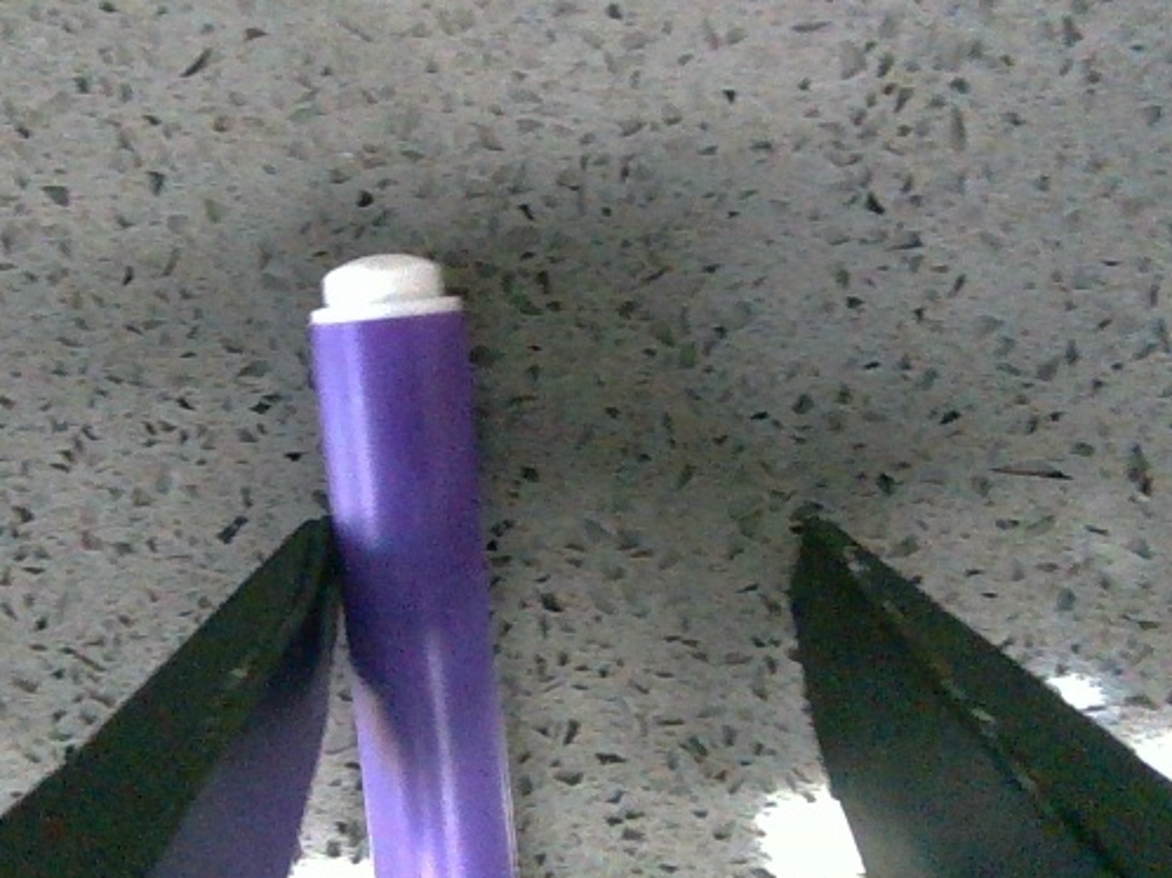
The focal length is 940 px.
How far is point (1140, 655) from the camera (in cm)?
10.4
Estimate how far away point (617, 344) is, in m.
0.104
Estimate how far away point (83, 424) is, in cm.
10.7
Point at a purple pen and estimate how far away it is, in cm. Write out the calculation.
Location: (389, 330)
Edge pixels: (343, 594), (489, 579)
Size in the image = √((489 - 343)² + (594 - 579)²) = 147 px
Actual size ≈ 1.5 cm
Depth = focal length × actual size / size in the image = 940 × 1.5 / 147 = 9.6 cm
